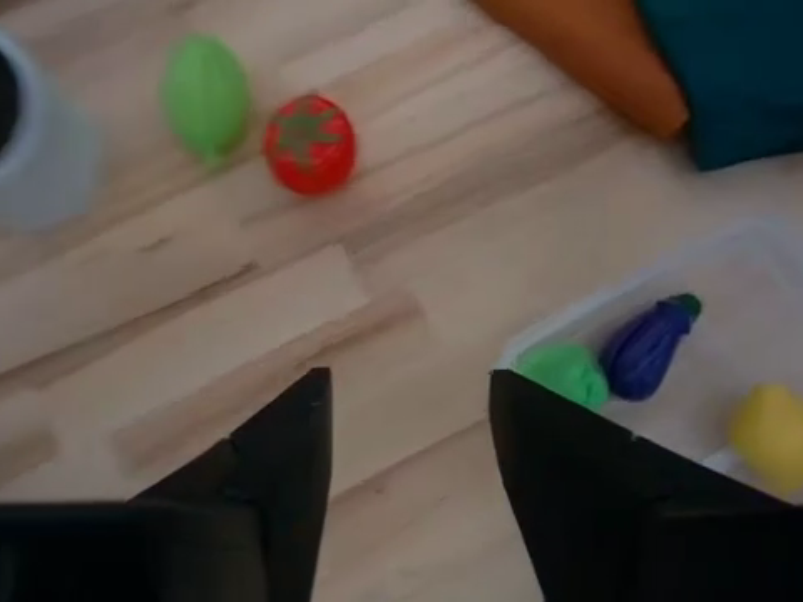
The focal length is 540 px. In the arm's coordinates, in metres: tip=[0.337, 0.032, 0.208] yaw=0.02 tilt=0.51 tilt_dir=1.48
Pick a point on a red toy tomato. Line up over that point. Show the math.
Red toy tomato: at (310, 142)
Going straight down, the gripper lands at: (360, 395)
Error right in the picture ≈ -0.028 m
Error up in the picture ≈ 0.136 m
Picture right, in the arm's axes = (cos(yaw), sin(yaw)) = (cos(0.02), sin(0.02)) = (1.000, 0.020)
Picture up, in the arm's axes = (-sin(yaw), cos(yaw)) = (-0.020, 1.000)
Move = error right * picture right + error up * picture up = -0.028 * (1.000, 0.020) + 0.136 * (-0.020, 1.000) = (-0.031, 0.135) m
Goal = tip + move = (0.337, 0.032) + (-0.031, 0.135) = (0.306, 0.167) m
Distance to move = sqrt((-0.031)^2 + 0.135^2) = 0.139 m
Lined up before the move (within 0.02 m)? 0.139 >= 0.02, so no
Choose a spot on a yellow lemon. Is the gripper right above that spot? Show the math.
Yellow lemon: at (778, 425)
Going straight down, the gripper lands at: (360, 395)
Error right in the picture ≈ 0.220 m
Error up in the picture ≈ -0.017 m
Picture right, in the arm's axes = (cos(yaw), sin(yaw)) = (cos(0.02), sin(0.02)) = (1.000, 0.020)
Picture up, in the arm's axes = (-sin(yaw), cos(yaw)) = (-0.020, 1.000)
Move = error right * picture right + error up * picture up = 0.220 * (1.000, 0.020) + (-0.017) * (-0.020, 1.000) = (0.220, -0.013) m
Goal = tip + move = (0.337, 0.032) + (0.220, -0.013) = (0.557, 0.019) m
Distance to move = sqrt(0.220^2 + (-0.013)^2) = 0.220 m
Lined up (within 0.02 m)? 0.220 >= 0.02, so no
